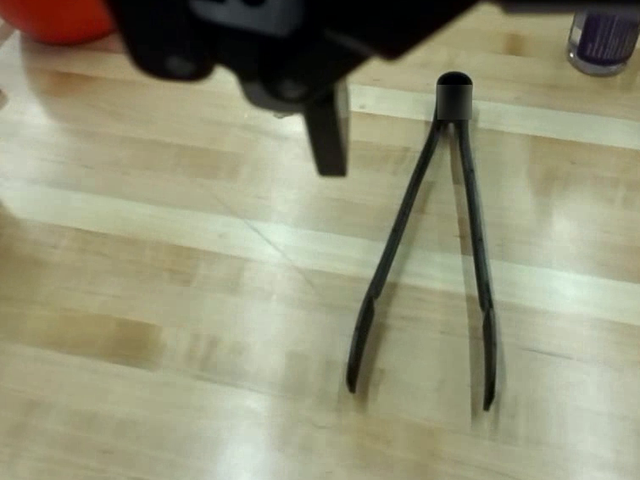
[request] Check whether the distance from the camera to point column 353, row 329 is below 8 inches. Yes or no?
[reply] No
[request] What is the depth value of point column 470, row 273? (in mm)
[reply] The depth is 307 millimetres.
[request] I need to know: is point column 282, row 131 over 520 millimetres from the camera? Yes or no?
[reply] No
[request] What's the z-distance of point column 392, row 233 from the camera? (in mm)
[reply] Looks like 310 millimetres.
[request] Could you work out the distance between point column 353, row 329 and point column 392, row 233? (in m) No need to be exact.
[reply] Around 0.05 metres.
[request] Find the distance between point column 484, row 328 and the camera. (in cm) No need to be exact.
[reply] It's about 28 centimetres away.
